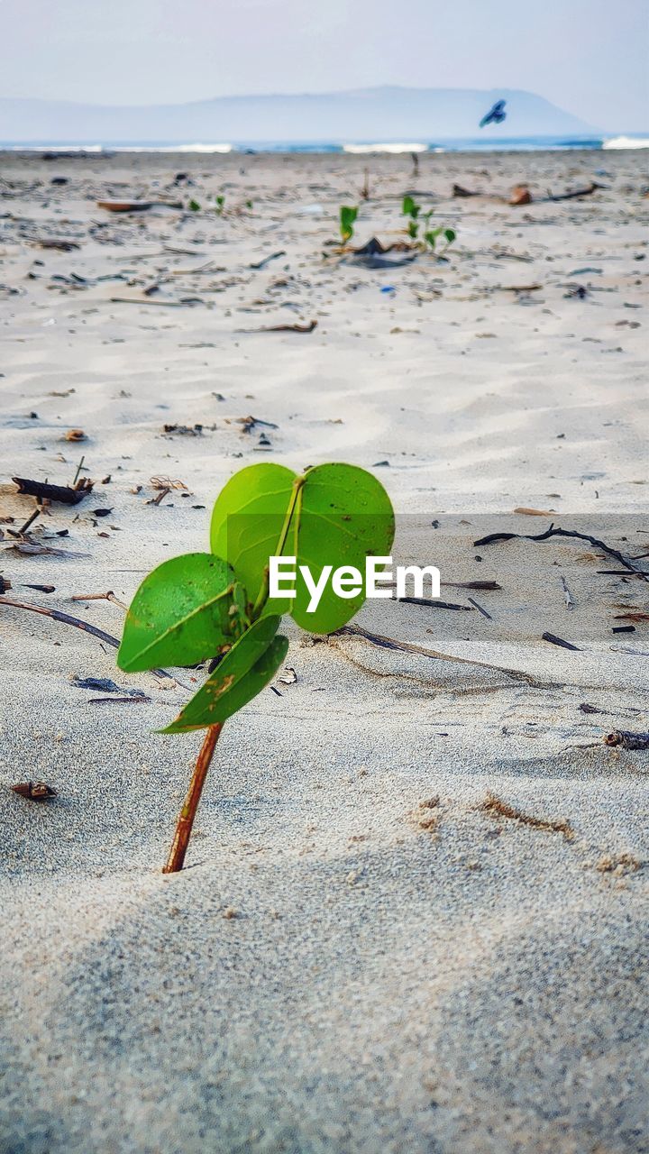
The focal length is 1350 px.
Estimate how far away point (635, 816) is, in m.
0.600
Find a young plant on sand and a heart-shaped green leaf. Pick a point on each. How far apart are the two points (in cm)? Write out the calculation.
Young plant on sand: pixel (242, 601), depth ≈ 49.0 cm
Heart-shaped green leaf: pixel (337, 536), depth ≈ 48.8 cm
Gap across the image ≈ 4.2 cm
Depth gap = 49.0 - 48.8 = 0.2 cm
Distance = sqrt(gap across the image^2 + depth gap^2) = sqrt(4.2^2 + 0.2^2) = 4.2 cm
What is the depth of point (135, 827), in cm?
60.4
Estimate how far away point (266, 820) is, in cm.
61.3
